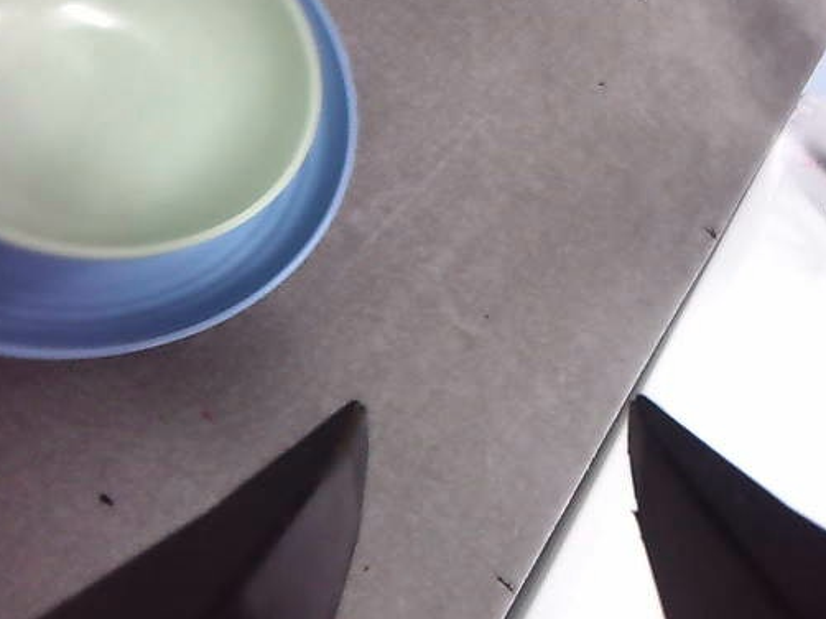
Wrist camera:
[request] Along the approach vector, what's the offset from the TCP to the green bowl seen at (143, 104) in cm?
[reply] 18.4
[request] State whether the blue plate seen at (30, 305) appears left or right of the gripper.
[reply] left
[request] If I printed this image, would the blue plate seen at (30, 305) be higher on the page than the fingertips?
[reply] yep
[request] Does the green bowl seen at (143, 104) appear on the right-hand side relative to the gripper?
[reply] nope
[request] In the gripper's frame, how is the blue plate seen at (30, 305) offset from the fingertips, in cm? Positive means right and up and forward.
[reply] -15.8, -3.7, 12.2
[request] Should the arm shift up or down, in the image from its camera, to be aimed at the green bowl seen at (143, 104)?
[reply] up
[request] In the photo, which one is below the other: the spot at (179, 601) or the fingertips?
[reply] the spot at (179, 601)
